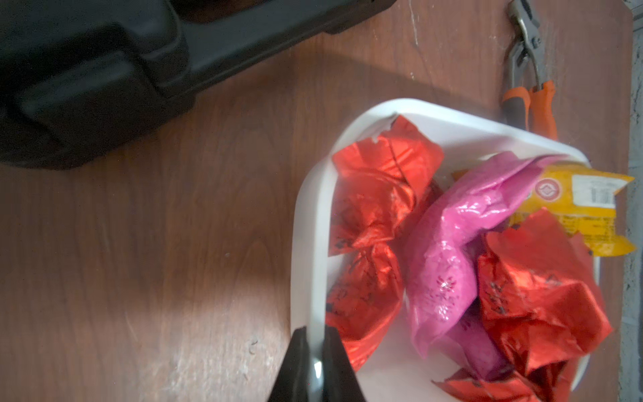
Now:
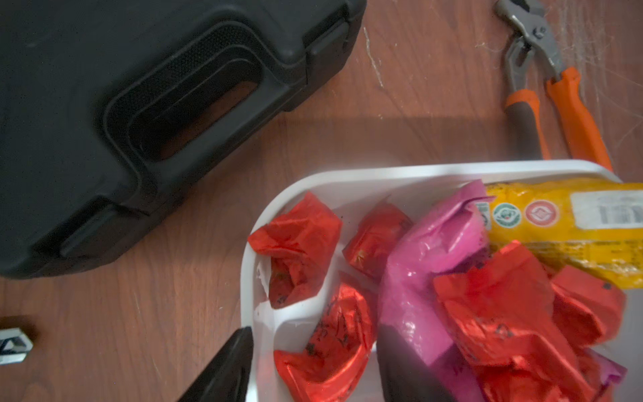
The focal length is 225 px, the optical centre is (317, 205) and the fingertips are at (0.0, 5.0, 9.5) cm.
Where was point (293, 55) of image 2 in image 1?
out of view
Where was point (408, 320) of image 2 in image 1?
[453, 274]
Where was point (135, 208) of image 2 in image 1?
[155, 76]
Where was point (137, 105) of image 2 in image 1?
out of view
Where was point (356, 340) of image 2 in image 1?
[392, 296]
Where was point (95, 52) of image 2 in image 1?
out of view
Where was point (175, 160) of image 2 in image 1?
[216, 30]
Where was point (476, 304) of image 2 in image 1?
[523, 258]
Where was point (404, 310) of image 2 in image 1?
[450, 264]
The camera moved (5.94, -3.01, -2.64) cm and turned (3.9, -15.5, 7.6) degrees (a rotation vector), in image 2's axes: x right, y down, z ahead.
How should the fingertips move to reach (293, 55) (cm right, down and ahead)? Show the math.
Match in image 1: out of view, so can't triangulate
Estimated depth ≈ 12.3 cm
Right of the camera ≈ -1.3 cm
Down from the camera ≈ -7.7 cm
Offset = (right, down, depth) - fingertips = (-1.3, -7.7, 12.3) - (0.0, 5.0, 9.5) = (-1.3, -12.7, 2.8) cm
Between the fingers? no
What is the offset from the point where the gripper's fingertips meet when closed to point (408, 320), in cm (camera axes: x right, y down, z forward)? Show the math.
Match in image 1: (453, 274)
Lens distortion: small
With the camera's turn undone = (453, 274) rotated by (-3.9, 15.5, -7.6) degrees = (573, 283)
Parallax in x = 573 - 408 = 165 px
Pixels from centre = 573 - 317 = 256 px
Depth = (focal length * move right - pixels from centre * move ahead) / parallax = (225 * 5.94 - 256 * (-2.64)) / 165 = (1336.5 - (-675.84)) / 165 = 2012.34 / 165 = 12.2 cm
Right of the camera ≈ 5.0 cm
Down from the camera ≈ 5.8 cm
Offset = (right, down, depth) - fingertips = (5.0, 5.8, 12.2) - (0.0, 5.0, 9.5) = (5.0, 0.8, 2.7) cm
Between the fingers? no
